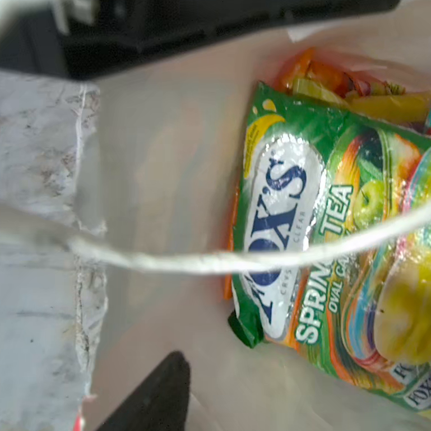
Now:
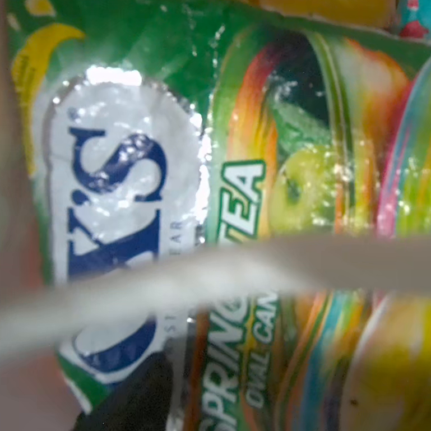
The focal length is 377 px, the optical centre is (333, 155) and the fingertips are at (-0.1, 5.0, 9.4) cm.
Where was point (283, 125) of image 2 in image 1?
[363, 169]
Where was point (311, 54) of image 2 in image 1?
[378, 139]
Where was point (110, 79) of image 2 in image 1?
[291, 140]
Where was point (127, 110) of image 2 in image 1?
[296, 154]
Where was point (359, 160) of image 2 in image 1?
[394, 188]
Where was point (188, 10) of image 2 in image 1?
[328, 115]
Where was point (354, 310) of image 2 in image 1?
[387, 259]
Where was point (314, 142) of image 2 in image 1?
[375, 178]
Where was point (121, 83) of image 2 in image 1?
[296, 142]
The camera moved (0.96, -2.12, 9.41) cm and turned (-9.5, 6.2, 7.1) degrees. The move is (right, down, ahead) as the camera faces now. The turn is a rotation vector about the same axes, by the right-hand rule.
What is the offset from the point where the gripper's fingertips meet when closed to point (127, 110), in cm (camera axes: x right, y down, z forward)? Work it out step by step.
Match in image 1: (296, 154)
Lens distortion: small
Corrected for the turn = (296, 154) rotated by (9.5, -6.2, -7.1) degrees = (250, 98)
Shift in x = 250 − 127 = 123 px
Pixels from centre = 250 − 333 = -83 px
Depth = (focal length × move right − pixels from centre × move ahead) / shift = (377 × 0.96 − (-83) × 9.41) / 123 = (361.92 − (-781.03)) / 123 = 1142.95 / 123 = 9.3 cm
Right of the camera = (x − centre x) × depth / focal length = (127 − 333) × 9.3 / 377 = -5.1 cm
Down from the camera = (y − centre y) × depth / focal length = (110 − 155) × 9.3 / 377 = -1.1 cm
Offset = (right, down, depth) − fingertips = (-5.1, -1.1, 9.3) − (-0.1, 5.0, 9.4) = (-5.0, -6.1, -0.1) cm
Is that point where the fingertips would close? no
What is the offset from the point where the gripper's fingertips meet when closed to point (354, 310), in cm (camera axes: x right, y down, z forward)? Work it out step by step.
Match in image 1: (387, 259)
Lens distortion: small
Corrected for the turn = (387, 259) rotated by (9.5, -6.2, -7.1) degrees = (353, 189)
Shift in y = 189 − 310 = -121 px
Pixels from centre = 189 − 155 = 34 px
Depth = (focal length × move down − pixels from centre × move ahead) / shift = (377 × (-2.12) − 34 × 9.41) / (-121) = (-799.24 − 319.94) / (-121) = -1119.18 / (-121) = 9.2 cm
Right of the camera ≈ 0.5 cm
Down from the camera ≈ 3.6 cm
Offset = (right, down, depth) − fingertips = (0.5, 3.6, 9.2) − (-0.1, 5.0, 9.4) = (0.6, -1.4, -0.2) cm
Is that point where the fingertips would close? maybe
